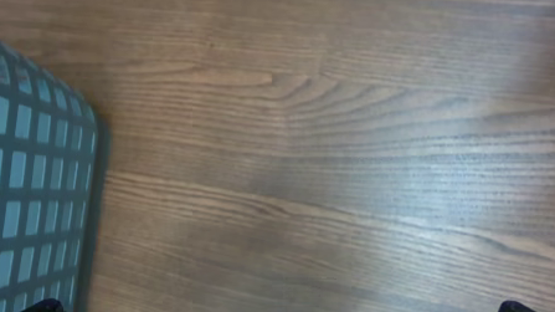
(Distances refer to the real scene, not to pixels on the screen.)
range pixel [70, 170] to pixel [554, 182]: 42.5 cm.
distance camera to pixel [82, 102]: 38.1 cm.
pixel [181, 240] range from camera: 40.8 cm.
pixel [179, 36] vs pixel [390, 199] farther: Pixel [179, 36].
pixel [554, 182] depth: 35.3 cm.
